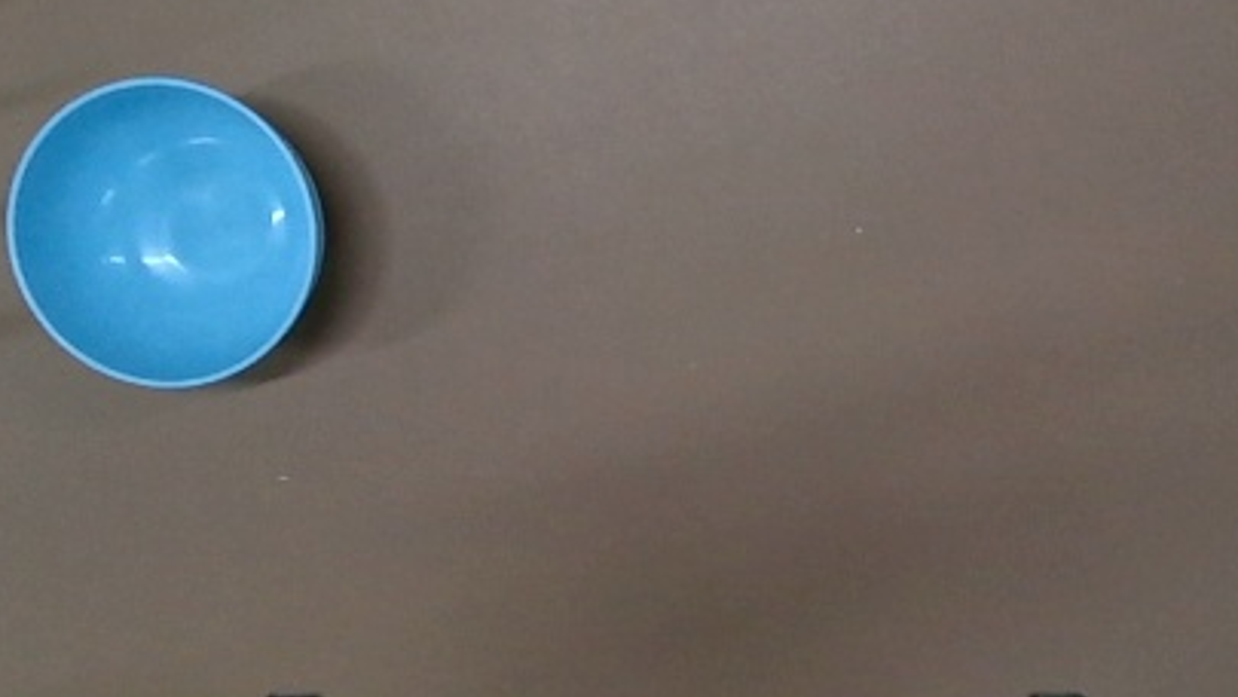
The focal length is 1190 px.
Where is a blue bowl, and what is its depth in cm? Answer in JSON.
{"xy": [166, 227], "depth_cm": 55.0}
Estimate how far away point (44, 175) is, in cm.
51.5
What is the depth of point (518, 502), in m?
0.573
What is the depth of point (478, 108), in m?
0.555
